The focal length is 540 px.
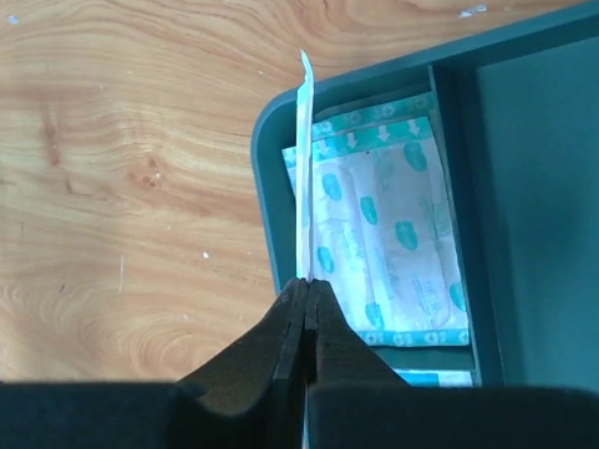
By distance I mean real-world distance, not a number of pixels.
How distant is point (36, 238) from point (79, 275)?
0.155 ft

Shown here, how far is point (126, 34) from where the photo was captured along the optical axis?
0.945 feet

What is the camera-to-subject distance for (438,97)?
175 mm

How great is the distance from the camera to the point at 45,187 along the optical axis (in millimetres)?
350

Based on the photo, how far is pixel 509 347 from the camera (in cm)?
19.3

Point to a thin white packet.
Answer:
(304, 164)

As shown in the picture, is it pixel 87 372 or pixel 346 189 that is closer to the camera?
pixel 346 189

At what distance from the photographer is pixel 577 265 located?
17.7cm

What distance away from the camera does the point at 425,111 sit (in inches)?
7.54

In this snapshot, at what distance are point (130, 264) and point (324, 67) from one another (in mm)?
166

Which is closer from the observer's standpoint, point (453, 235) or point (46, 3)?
point (453, 235)

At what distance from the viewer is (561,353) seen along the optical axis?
0.183 metres

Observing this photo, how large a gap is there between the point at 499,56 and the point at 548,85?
1.9cm

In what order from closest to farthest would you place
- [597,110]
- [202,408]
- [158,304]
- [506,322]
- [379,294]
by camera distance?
[202,408] → [597,110] → [506,322] → [379,294] → [158,304]

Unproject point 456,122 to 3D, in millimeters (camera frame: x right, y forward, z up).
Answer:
(56, 186, 36)

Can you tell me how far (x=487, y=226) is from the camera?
19.2 centimetres

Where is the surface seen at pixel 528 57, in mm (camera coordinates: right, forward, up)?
(78, 176, 56)

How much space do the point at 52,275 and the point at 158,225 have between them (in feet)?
0.369
